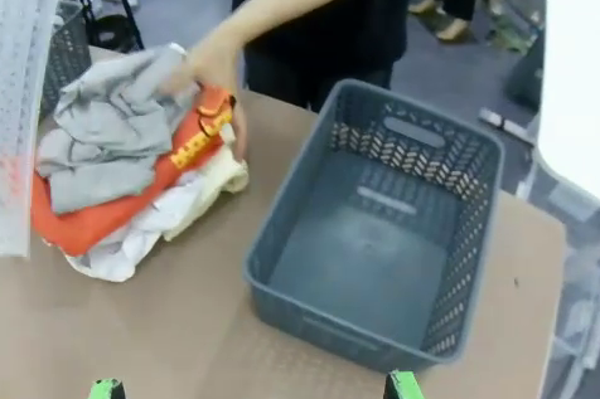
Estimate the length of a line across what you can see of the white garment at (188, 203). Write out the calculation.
True size ≈ 23.9 cm
Edge pixels: (86, 275), (245, 164)
Size in pixels = √((245 − 86)² + (275 − 164)²) = 194 px
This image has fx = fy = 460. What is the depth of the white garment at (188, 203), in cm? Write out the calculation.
Distance = focal length × true size ÷ size in pixels = 460 × 23.9 ÷ 194 = 56.7 cm
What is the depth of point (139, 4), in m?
2.166
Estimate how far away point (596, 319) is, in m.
1.427
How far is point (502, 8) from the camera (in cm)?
235.9
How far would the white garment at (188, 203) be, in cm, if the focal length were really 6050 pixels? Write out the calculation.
Distance = focal length × true size ÷ size in pixels = 6050 × 23.9 ÷ 194 = 745.3 cm
